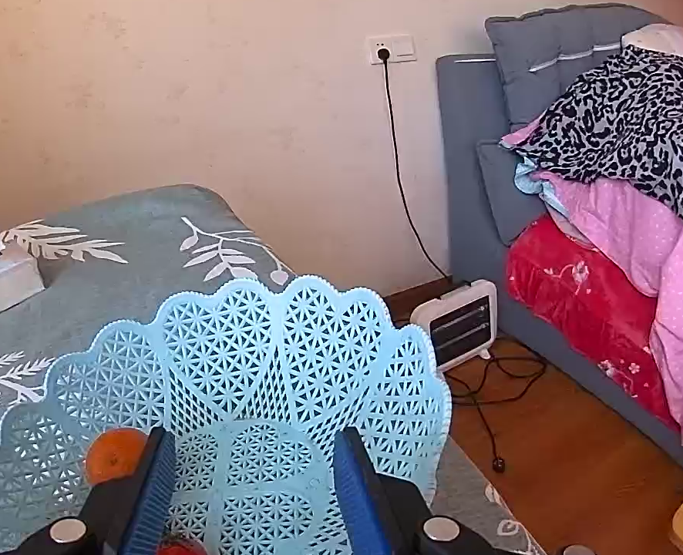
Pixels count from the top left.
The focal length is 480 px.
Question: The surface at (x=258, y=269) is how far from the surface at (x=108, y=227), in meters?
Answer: Approximately 0.29 meters.

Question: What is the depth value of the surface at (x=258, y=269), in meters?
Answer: Close to 0.41 meters.

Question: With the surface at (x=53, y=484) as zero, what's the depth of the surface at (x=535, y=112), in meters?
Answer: 1.23 meters more distance.

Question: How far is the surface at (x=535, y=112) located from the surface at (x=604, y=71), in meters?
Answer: I'd say 0.30 meters.

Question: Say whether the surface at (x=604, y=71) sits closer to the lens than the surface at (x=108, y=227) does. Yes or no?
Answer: No

